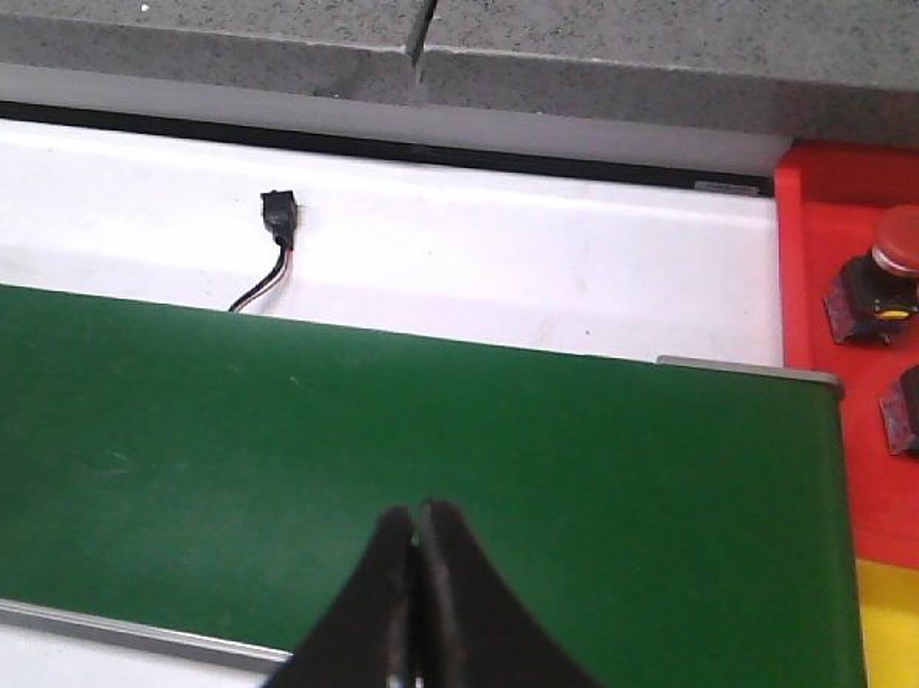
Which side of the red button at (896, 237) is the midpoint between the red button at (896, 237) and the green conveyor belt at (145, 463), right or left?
left
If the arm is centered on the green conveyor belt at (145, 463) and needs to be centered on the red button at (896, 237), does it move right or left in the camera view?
right
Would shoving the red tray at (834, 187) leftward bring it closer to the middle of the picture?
yes
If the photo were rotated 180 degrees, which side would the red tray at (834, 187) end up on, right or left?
left
